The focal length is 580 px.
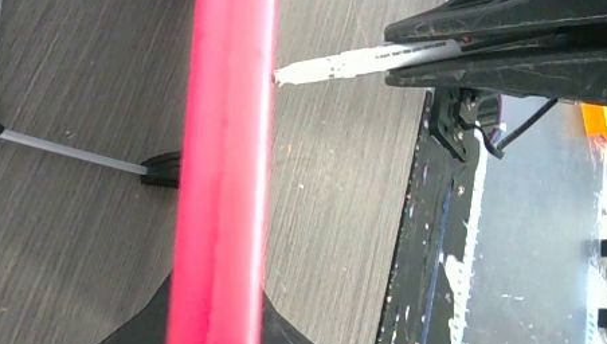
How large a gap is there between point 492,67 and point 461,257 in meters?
0.41

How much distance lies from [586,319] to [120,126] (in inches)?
30.63

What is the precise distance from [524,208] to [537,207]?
0.151ft

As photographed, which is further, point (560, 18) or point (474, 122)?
point (474, 122)

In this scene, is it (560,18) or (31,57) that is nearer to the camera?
(560,18)

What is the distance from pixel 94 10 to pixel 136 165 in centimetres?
9.2

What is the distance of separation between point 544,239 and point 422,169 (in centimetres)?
30.2

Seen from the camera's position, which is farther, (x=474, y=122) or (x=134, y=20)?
(x=474, y=122)

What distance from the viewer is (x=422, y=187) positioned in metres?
0.57

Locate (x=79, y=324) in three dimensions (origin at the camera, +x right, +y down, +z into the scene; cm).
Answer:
(-11.6, 7.9, 28.4)

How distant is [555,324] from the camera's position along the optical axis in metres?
0.78

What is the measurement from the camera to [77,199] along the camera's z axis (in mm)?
295

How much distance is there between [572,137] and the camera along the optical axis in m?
0.94

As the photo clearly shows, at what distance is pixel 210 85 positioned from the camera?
69 mm

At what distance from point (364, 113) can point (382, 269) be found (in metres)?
0.13

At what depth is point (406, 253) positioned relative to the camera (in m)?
0.54

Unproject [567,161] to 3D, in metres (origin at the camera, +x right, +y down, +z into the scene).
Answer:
(0.375, -0.012, 0.900)

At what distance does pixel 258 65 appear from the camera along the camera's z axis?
7.1 cm

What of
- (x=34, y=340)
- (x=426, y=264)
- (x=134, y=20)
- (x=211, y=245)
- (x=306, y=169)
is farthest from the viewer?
(x=426, y=264)

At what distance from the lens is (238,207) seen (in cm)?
6.5

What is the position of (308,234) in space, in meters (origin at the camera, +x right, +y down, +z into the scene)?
(0.002, 0.047, 0.437)

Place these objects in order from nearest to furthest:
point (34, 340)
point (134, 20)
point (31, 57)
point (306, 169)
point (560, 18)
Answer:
point (560, 18) < point (34, 340) < point (31, 57) < point (134, 20) < point (306, 169)

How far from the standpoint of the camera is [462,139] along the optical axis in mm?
637
